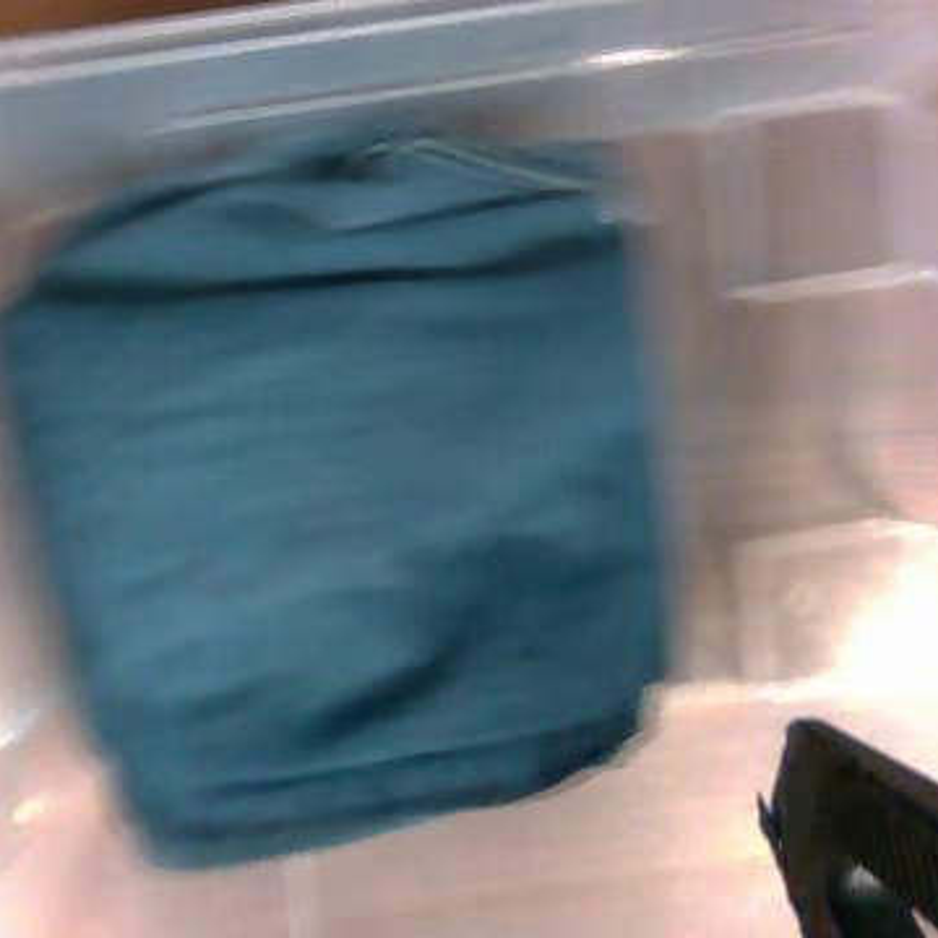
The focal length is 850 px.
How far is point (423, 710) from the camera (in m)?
0.275
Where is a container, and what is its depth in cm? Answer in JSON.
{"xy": [908, 165], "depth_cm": 32.9}
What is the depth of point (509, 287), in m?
0.265
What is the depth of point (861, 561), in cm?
35.9
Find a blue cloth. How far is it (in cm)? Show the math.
Position in the image: (316, 347)
Endpoints: (48, 555), (645, 408)
Apparent span = sqrt((645 - 48)^2 + (555 - 408)^2) = 615 px
Actual span: about 19.8 cm
Depth = focal length * actual span / apparent span = 850 * 19.8 / 615 = 27.4 cm
